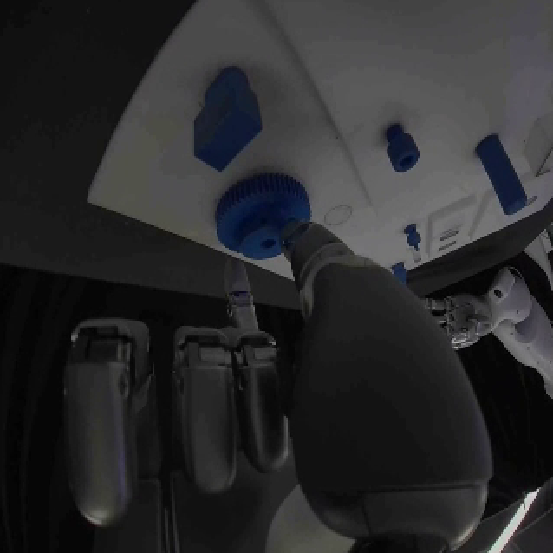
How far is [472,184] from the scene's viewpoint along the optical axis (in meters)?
0.158

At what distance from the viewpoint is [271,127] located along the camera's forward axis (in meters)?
0.099

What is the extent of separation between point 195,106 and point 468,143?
0.142 meters

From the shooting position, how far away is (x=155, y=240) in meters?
0.154

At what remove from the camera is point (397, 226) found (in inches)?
8.19

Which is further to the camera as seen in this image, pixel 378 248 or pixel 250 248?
pixel 378 248

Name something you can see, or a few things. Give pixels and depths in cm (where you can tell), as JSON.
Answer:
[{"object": "disc", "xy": [262, 212], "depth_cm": 12.4}, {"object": "board", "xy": [399, 26]}]

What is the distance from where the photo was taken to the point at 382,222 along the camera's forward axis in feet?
0.643

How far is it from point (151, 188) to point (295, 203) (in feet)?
0.258

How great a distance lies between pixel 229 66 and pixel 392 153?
0.071 meters

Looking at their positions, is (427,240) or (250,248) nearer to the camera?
(250,248)

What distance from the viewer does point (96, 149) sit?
85 mm

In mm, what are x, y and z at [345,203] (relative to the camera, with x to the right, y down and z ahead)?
(50, -43, 162)

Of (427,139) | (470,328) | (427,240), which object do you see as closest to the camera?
(427,139)

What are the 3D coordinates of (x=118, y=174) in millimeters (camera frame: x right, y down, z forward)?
(-77, -42, 96)

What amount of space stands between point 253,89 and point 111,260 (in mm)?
150

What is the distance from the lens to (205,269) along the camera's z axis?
0.692 ft

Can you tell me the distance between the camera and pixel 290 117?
96mm
